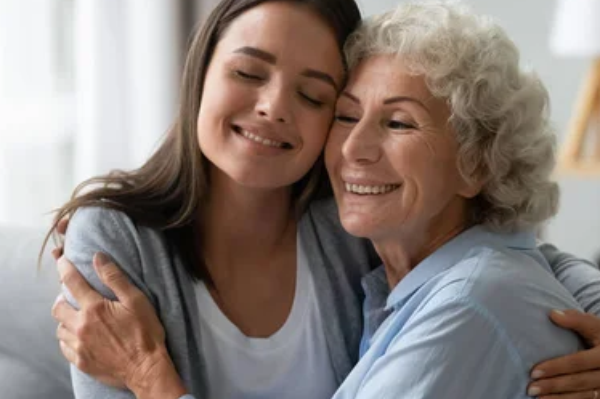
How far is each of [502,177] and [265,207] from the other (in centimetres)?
40

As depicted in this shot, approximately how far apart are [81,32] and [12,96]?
296 mm

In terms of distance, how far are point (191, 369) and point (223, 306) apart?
0.12 meters

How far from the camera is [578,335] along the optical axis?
1515 mm

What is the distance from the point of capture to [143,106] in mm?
3609

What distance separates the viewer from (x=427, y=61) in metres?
1.57

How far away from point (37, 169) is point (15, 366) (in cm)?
151

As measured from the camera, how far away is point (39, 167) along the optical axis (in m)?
3.57

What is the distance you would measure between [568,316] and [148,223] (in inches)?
24.2

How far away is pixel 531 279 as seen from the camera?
1493 millimetres

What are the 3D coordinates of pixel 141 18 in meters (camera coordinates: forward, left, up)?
(3.57, 0.47, 0.54)

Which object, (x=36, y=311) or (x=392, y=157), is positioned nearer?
(x=392, y=157)

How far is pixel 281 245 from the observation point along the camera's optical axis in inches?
73.1

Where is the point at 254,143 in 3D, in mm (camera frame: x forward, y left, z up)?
(1694, 65, 79)

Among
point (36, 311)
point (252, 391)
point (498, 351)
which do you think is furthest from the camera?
point (36, 311)

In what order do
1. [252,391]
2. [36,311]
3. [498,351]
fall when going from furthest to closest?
[36,311] → [252,391] → [498,351]

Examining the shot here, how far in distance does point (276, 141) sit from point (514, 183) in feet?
1.11

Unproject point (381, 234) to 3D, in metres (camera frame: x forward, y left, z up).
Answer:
(1.62, -0.11, -0.05)

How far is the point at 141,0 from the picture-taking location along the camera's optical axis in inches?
140

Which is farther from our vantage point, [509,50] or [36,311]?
[36,311]

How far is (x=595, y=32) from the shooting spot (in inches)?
146

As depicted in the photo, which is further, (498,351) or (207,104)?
(207,104)

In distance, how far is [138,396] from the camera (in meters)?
1.60
